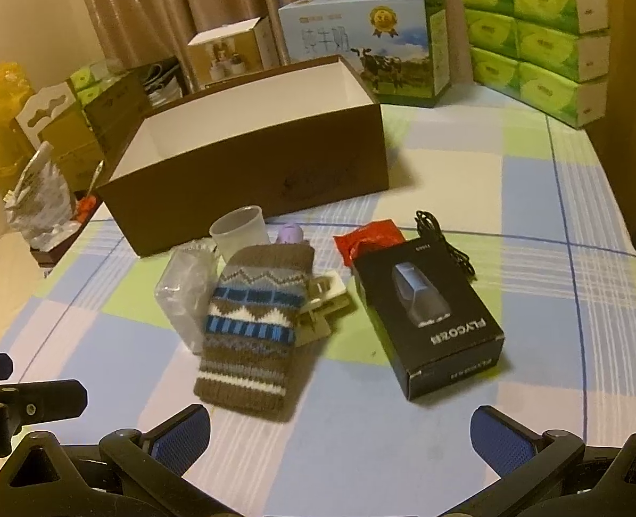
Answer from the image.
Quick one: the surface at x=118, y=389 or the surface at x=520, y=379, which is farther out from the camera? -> the surface at x=118, y=389
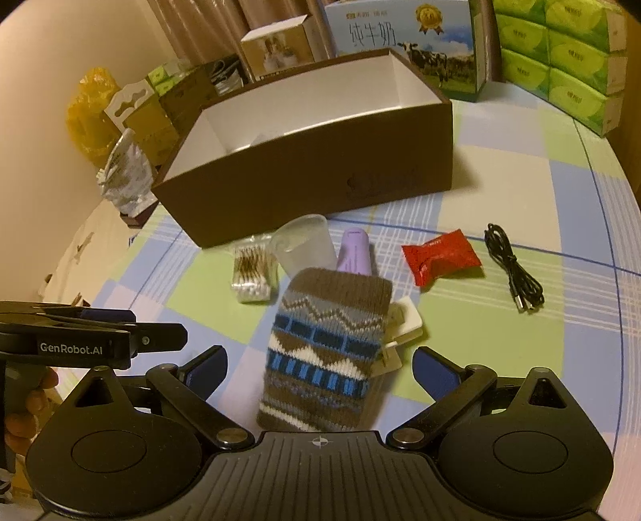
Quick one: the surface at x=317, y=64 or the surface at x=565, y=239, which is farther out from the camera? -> the surface at x=317, y=64
